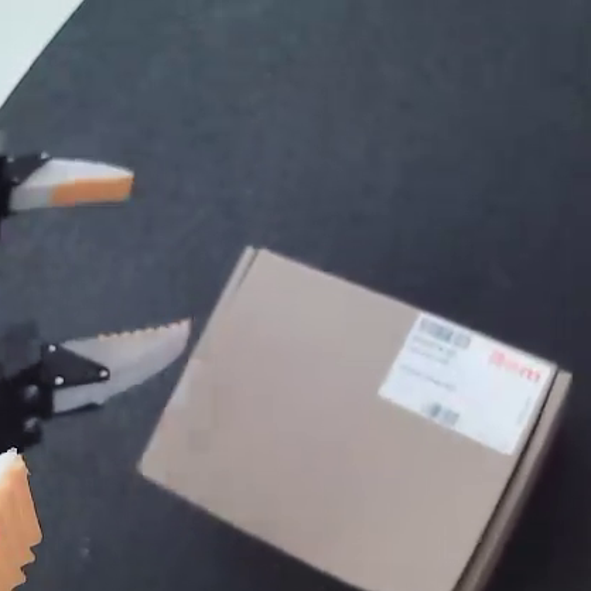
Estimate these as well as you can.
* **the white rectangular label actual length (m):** 0.07
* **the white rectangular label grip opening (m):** 0.05
